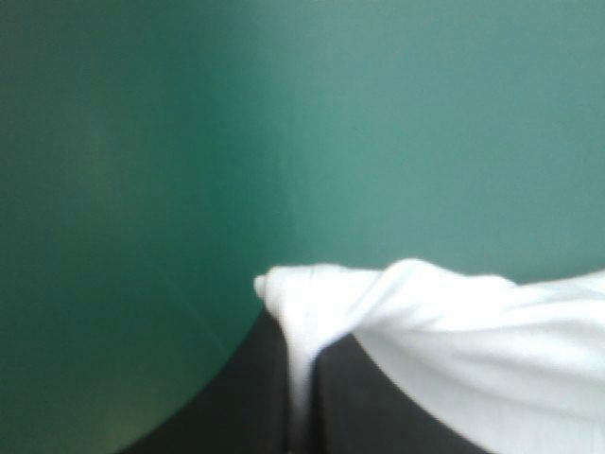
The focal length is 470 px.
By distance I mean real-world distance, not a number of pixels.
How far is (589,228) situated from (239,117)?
0.164m

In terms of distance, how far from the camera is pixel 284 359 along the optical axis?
86 mm

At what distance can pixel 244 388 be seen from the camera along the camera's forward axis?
0.075 meters

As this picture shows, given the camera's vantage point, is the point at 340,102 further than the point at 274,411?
Yes

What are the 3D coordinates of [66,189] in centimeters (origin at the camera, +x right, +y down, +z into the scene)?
(-11.4, -0.7, 23.2)

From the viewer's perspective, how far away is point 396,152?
21.4cm

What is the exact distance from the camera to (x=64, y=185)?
0.233 metres

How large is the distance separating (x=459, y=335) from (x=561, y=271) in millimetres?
53

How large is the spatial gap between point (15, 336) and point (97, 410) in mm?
53

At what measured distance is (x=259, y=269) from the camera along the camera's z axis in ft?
0.694

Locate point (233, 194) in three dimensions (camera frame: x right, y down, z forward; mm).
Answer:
(-31, -4, 221)

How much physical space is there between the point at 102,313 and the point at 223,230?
67mm

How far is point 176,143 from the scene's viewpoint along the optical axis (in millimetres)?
231

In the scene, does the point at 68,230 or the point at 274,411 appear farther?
the point at 68,230

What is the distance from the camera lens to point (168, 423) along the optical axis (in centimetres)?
6.6

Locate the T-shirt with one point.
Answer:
(425, 313)

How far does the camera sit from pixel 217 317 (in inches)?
8.22
